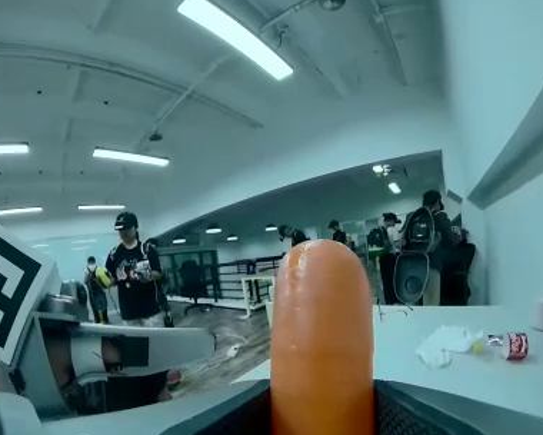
**Measure how much further back the spot at pixel (395, 377) is relative to the sausage seen at (320, 415). [cm] A rough figure will do. Don't use digits.**
Twenty-six centimetres

**How far does the sausage seen at (320, 415) sit from the spot at pixel (275, 120)? [cm] A rough figure will do. Don't use digits.**
Three hundred ninety-nine centimetres

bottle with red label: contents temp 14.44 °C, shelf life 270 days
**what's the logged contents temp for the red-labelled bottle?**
The contents temp is logged as 14.44 °C.

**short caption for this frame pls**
Wrist-camera view of a busy workshop room

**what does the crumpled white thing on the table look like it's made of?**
It looks like thin tissue paper or soft cloth.

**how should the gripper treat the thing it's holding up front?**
Grip gently, avoid squashing it

